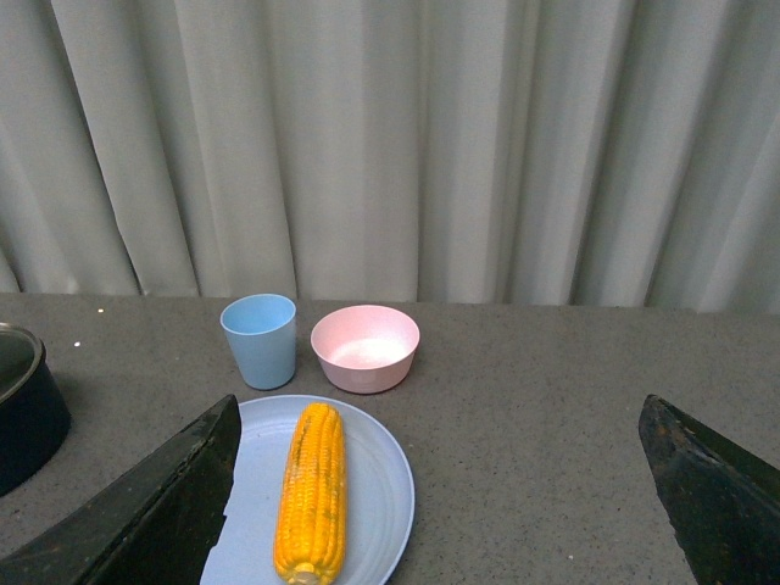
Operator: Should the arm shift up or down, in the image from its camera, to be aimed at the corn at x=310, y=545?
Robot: down
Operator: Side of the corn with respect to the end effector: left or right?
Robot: left
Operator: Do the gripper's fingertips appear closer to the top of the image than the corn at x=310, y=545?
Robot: yes
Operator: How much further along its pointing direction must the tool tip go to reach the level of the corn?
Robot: 120 mm
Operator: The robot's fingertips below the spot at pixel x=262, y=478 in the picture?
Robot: no
